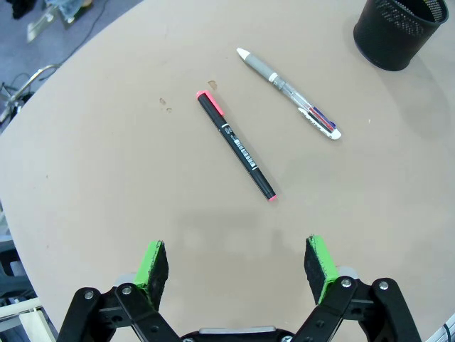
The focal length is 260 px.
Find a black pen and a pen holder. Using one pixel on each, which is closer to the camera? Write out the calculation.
Black pen: pixel (204, 96), depth ~ 25.7 cm
Pen holder: pixel (392, 28), depth ~ 17.8 cm
Comparison: 17.8 < 25.7
Closer: pen holder
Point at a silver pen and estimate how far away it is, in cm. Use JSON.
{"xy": [311, 113], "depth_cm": 24.0}
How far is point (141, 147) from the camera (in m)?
0.27
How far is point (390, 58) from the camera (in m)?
0.22
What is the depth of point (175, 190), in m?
0.26
